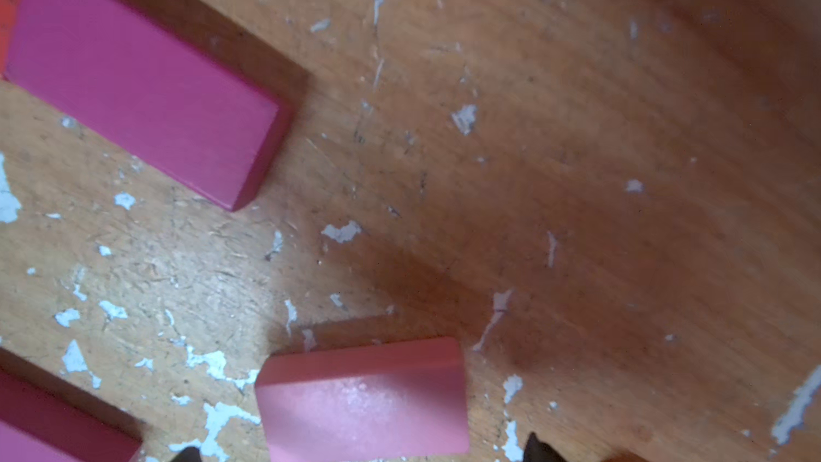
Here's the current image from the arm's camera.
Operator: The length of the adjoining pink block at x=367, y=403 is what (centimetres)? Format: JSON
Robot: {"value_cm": 6.1}
